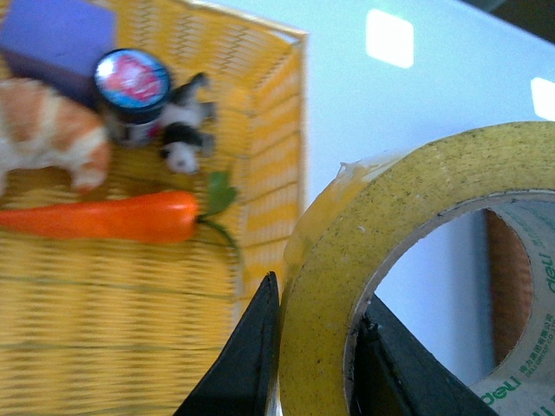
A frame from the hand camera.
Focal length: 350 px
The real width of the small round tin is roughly 4 centimeters.
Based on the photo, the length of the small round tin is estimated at 7 centimeters.
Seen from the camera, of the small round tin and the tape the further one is the small round tin.
